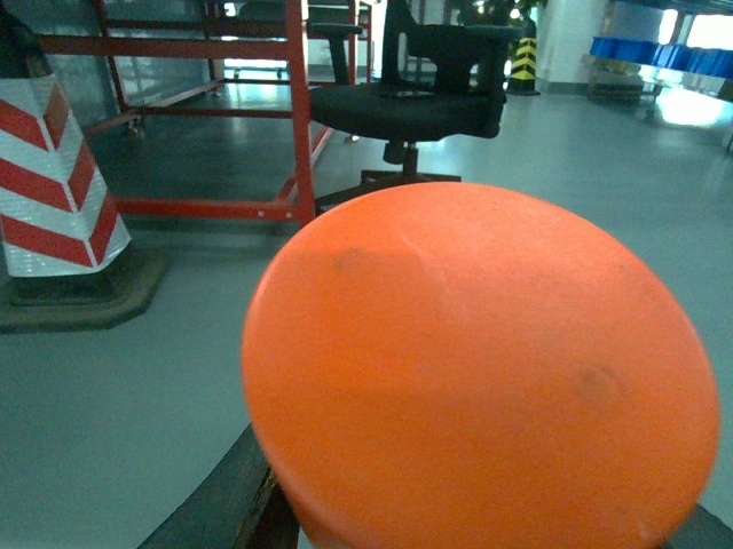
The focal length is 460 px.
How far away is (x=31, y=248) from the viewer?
1.035 m

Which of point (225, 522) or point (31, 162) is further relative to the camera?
point (31, 162)

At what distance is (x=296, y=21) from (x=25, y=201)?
0.720m

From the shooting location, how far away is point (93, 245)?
106.2 cm

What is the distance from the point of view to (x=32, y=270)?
1.054m

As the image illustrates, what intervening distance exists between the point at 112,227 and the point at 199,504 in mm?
1266

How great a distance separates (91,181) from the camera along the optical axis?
3.543 feet

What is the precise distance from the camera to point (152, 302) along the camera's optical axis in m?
1.157

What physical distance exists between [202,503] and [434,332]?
4.2 cm

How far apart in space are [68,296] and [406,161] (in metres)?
1.025

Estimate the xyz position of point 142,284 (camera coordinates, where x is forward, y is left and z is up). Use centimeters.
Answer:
(117.9, 59.4, 0.1)

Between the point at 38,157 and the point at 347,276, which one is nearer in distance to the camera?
the point at 347,276

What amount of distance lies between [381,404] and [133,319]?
1.180 meters

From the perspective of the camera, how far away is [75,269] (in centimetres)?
106.4

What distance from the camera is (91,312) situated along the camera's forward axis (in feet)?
3.500

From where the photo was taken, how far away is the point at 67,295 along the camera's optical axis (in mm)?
1087

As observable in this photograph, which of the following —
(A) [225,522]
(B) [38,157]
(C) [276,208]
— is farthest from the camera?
(C) [276,208]

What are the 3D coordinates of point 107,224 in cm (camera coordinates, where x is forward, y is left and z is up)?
(112.3, 65.3, 14.6)

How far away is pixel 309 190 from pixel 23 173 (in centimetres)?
64.8

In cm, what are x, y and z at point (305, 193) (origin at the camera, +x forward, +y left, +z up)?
(130.4, 19.7, 25.6)

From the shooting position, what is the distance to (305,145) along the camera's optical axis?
1233 mm

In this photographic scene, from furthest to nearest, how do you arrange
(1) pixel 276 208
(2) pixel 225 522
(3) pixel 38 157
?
(1) pixel 276 208 > (3) pixel 38 157 > (2) pixel 225 522

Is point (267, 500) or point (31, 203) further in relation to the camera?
point (31, 203)
